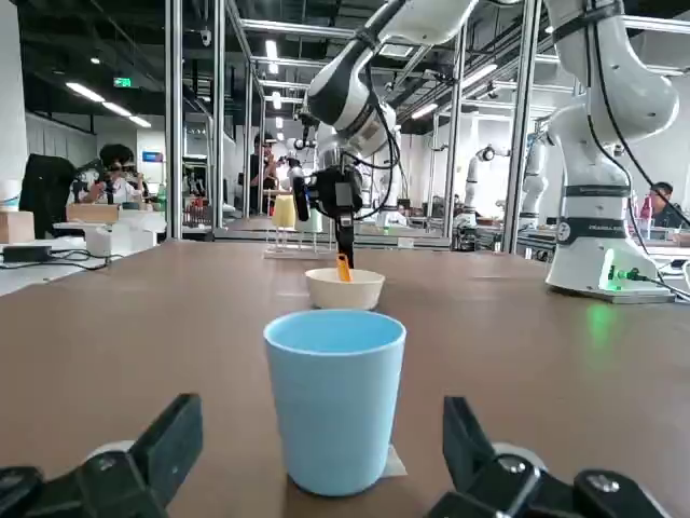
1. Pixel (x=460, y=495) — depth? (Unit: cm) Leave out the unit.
7.9
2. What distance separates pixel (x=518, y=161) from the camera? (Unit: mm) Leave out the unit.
1474
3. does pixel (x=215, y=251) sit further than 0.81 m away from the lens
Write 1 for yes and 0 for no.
1
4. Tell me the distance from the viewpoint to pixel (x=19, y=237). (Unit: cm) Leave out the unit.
122.7
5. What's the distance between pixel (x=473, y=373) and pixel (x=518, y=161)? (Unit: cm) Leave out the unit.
127.1
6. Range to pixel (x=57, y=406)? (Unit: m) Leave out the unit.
0.297
